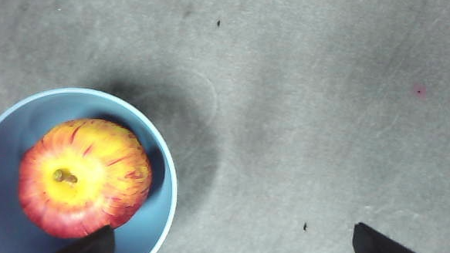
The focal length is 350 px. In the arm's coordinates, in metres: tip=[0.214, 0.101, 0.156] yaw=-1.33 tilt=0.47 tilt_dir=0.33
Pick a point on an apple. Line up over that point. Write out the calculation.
Apple: at (82, 177)
Spot straight below the gripper: (242, 208)
Gap right in the picture ≈ -0.089 m
Gap up in the picture ≈ 0.021 m
Picture right, in the arm's axes = (cos(yaw), sin(yaw)) = (cos(-1.33), sin(-1.33)) = (0.238, -0.971)
Picture up, in the arm's axes = (-sin(yaw), cos(yaw)) = (0.971, 0.238)
Move = gap right × picture right + gap up × picture up = -0.089 × (0.238, -0.971) + 0.021 × (0.971, 0.238) = (-0.001, 0.091) m
New position = tip + move = (0.214, 0.101) + (-0.001, 0.091) = (0.213, 0.192) m
Length of the move = √((-0.001)² + 0.091²) = 0.091 m
Lined up to begin with (within 0.02 m)? 0.091 ≥ 0.02, so no
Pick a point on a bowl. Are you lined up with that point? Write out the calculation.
Bowl: at (156, 229)
Spot straight below the gripper: (242, 208)
Gap right in the picture ≈ -0.053 m
Gap up in the picture ≈ -0.010 m
Picture right, in the arm's axes = (cos(yaw), sin(yaw)) = (cos(-1.33), sin(-1.33)) = (0.238, -0.971)
Picture up, in the arm's axes = (-sin(yaw), cos(yaw)) = (0.971, 0.238)
Move = gap right × picture right + gap up × picture up = -0.053 × (0.238, -0.971) + (-0.010) × (0.971, 0.238) = (-0.022, 0.049) m
New position = tip + move = (0.214, 0.101) + (-0.022, 0.049) = (0.192, 0.150) m
Length of the move = √((-0.022)² + 0.049²) = 0.054 m
Lined up (within 0.02 m)? 0.054 ≥ 0.02, so no
